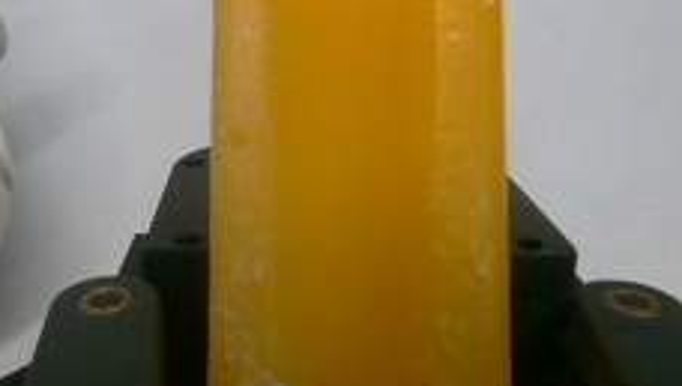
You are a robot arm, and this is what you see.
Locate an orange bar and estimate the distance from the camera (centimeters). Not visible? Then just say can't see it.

[360, 216], 7 cm

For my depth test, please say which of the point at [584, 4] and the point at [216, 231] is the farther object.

the point at [584, 4]

